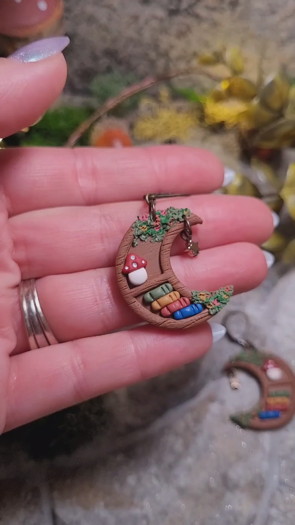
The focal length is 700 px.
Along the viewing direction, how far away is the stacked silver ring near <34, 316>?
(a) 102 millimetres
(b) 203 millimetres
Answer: (b) 203 millimetres
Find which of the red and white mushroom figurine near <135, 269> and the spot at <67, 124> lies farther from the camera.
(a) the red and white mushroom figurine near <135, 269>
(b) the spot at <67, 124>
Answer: (b) the spot at <67, 124>
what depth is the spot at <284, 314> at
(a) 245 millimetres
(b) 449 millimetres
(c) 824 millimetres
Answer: (a) 245 millimetres
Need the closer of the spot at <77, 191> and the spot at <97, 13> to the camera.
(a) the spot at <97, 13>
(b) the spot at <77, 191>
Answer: (b) the spot at <77, 191>
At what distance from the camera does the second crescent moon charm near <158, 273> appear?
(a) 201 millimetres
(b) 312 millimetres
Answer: (a) 201 millimetres
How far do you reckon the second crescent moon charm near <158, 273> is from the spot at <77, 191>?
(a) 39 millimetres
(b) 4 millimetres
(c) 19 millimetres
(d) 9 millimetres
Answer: (a) 39 millimetres
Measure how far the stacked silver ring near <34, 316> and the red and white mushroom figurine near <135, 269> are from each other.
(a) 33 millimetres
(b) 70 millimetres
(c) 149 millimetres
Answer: (a) 33 millimetres
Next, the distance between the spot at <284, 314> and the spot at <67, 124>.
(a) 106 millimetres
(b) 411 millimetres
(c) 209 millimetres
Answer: (a) 106 millimetres
